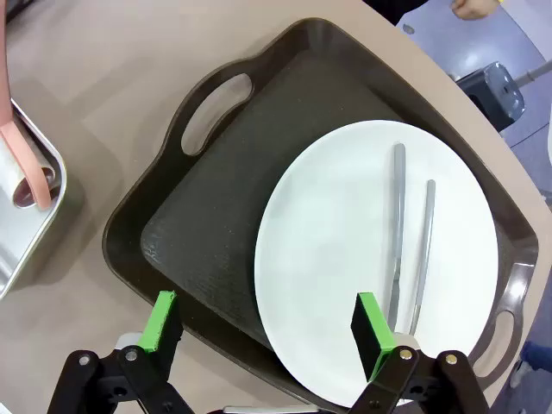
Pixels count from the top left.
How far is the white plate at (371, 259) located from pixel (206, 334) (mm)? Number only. 153
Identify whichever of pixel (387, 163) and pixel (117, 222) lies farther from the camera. pixel (387, 163)
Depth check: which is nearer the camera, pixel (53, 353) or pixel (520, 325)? pixel (53, 353)
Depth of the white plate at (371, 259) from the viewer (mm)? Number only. 268
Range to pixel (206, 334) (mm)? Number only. 221
